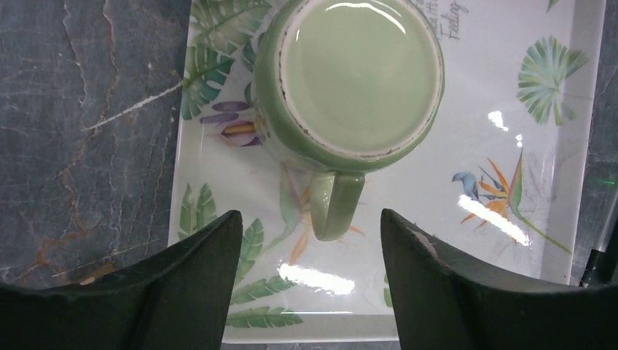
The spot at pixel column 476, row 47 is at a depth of 23.8 centimetres.
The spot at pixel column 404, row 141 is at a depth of 13.1 centimetres.
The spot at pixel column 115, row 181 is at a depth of 19.2 centimetres.
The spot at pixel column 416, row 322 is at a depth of 9.5 centimetres.
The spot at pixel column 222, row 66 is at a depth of 19.8 centimetres.
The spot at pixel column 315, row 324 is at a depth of 21.5 centimetres.
